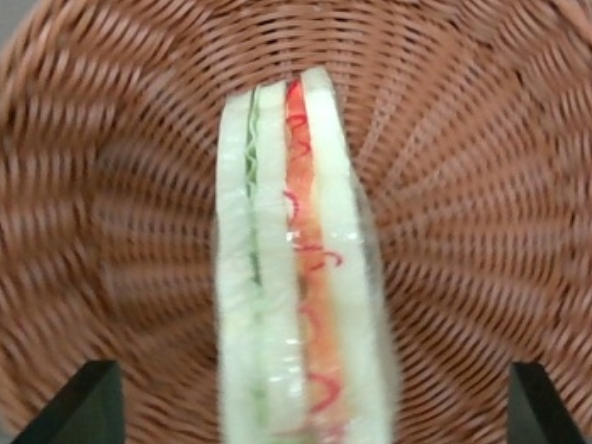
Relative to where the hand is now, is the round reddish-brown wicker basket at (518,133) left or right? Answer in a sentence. Measured against the claw, the round reddish-brown wicker basket at (518,133) lies right.
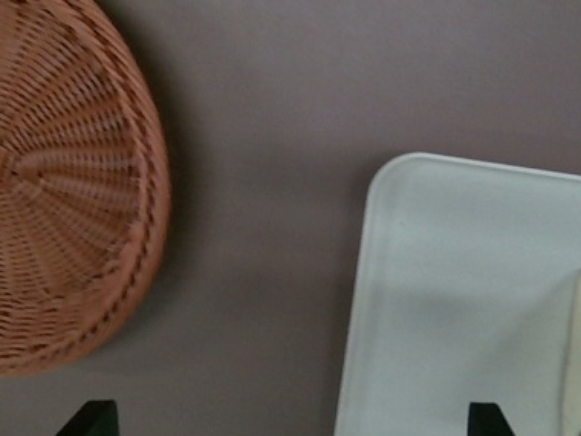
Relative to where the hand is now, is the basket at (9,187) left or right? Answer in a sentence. Measured against the claw, the basket at (9,187) lies left.
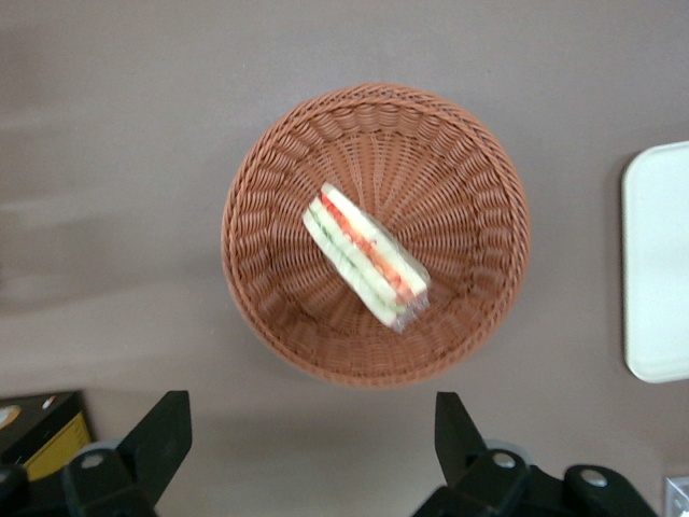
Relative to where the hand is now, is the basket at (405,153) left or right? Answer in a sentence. Measured against the claw, the basket at (405,153) lies right.
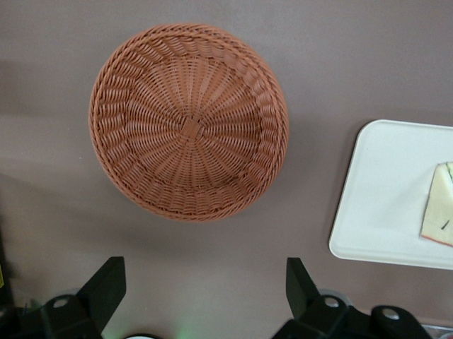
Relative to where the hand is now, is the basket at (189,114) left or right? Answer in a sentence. Measured against the claw, the basket at (189,114) lies left.
